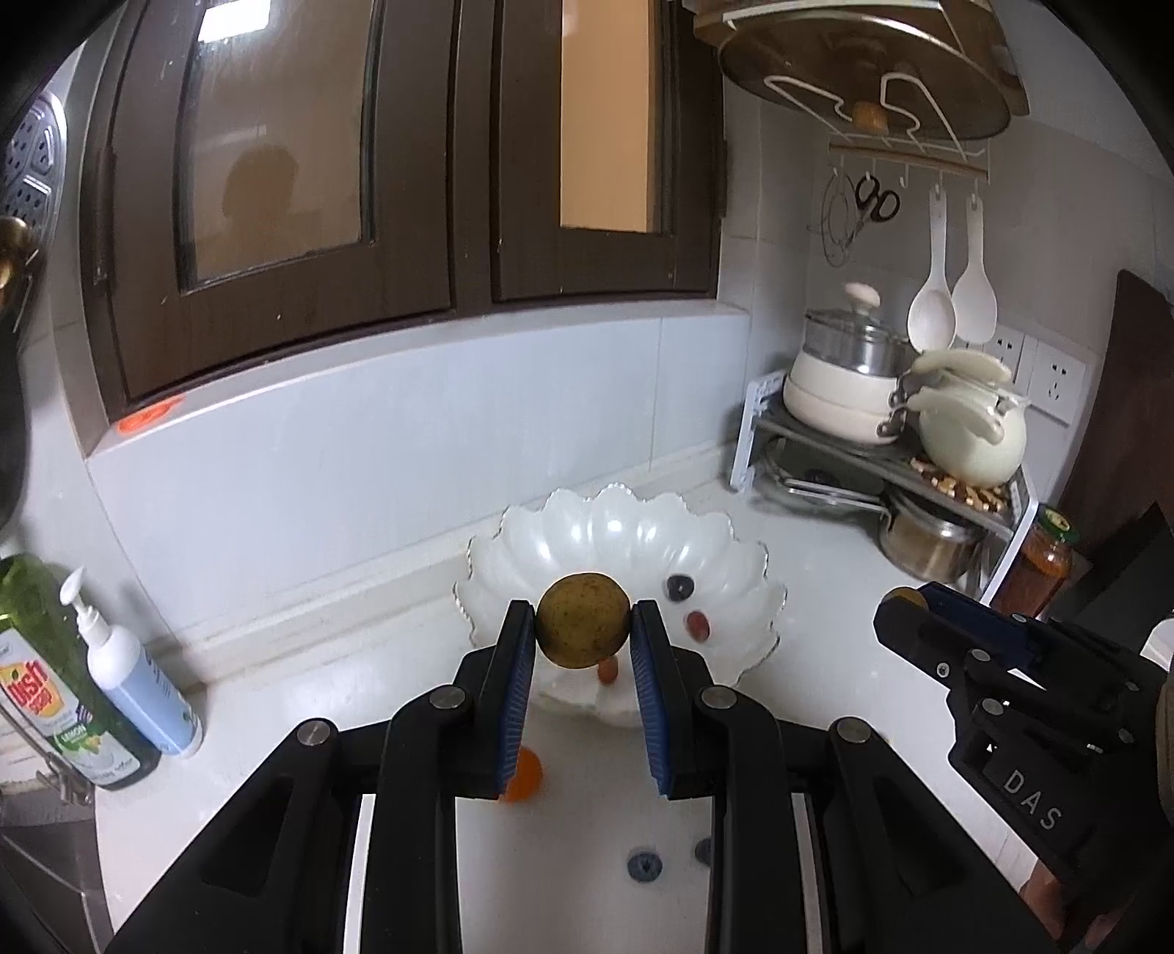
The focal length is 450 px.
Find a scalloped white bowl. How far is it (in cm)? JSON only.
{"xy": [741, 547], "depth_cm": 42.4}
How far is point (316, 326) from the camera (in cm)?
33.1
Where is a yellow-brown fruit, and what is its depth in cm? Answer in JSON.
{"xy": [582, 621], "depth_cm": 11.4}
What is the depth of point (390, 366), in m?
0.331
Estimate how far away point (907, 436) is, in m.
0.478
